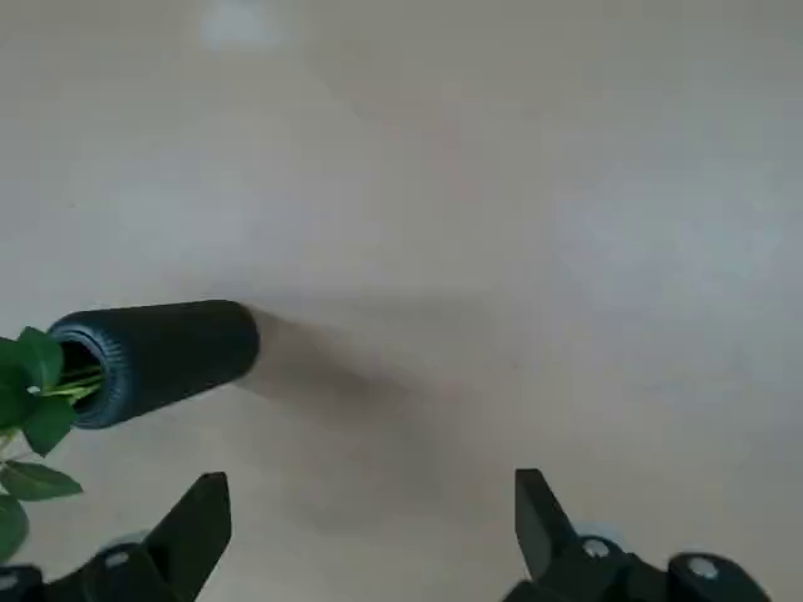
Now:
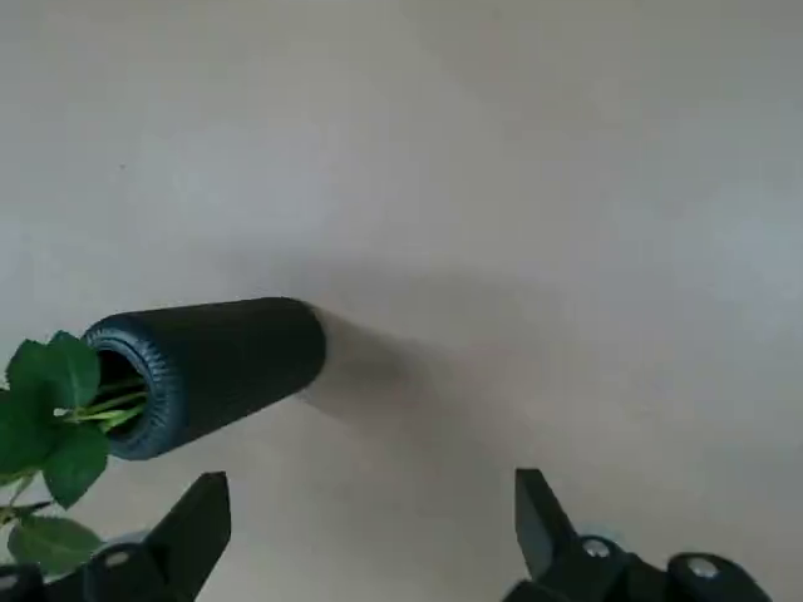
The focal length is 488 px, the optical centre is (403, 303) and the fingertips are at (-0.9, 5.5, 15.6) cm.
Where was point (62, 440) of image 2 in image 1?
[35, 407]
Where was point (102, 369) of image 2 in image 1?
[65, 357]
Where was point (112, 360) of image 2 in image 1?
[72, 350]
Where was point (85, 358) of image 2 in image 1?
[51, 348]
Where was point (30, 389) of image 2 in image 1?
[7, 369]
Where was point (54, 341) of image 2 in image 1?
[23, 336]
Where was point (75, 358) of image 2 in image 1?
[42, 348]
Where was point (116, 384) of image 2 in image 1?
[77, 370]
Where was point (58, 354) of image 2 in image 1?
[27, 346]
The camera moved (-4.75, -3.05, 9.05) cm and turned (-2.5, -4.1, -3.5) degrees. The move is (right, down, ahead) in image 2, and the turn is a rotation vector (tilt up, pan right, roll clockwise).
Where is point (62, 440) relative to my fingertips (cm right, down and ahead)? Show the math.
Same point in image 1: (35, 407)
Lens distortion: small
With the camera's turn undone = (35, 407) rotated by (2.5, 4.1, 3.5) degrees = (85, 360)
Shift in y = 360 - 440 = -80 px
Pixels from centre = 360 - 303 = 57 px
Depth = (focal length × move down - pixels from centre × move ahead) / shift = (488 × (-3.05) - 57 × 9.05) / (-80) = (-1488.4 - 515.85) / (-80) = -2004.25 / (-80) = 25.1 cm
Right of the camera ≈ -17.8 cm
Down from the camera ≈ 7.2 cm
From the fingertips = (right, down, depth) - fingertips = (-17.8, 7.2, 25.1) - (-0.9, 5.5, 15.6) = (-16.9, 1.7, 9.5) cm
Would closing now pinch that exact spot? no
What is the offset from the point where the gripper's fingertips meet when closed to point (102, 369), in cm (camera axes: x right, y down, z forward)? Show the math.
Same point in image 1: (65, 357)
Lens distortion: small
With the camera's turn undone = (65, 357) rotated by (2.5, 4.1, 3.5) degrees = (113, 315)
Shift in y = 315 - 369 = -54 px
Pixels from centre = 315 - 303 = 12 px
Depth = (focal length × move down - pixels from centre × move ahead) / shift = (488 × (-3.05) - 12 × 9.05) / (-54) = (-1488.4 - 108.6) / (-54) = -1597 / (-54) = 29.6 cm
Right of the camera ≈ -18.5 cm
Down from the camera ≈ 4.1 cm
From the fingertips = (right, down, depth) - fingertips = (-18.5, 4.1, 29.6) - (-0.9, 5.5, 15.6) = (-17.6, -1.4, 14.0) cm
Would closing now pinch that exact spot? no
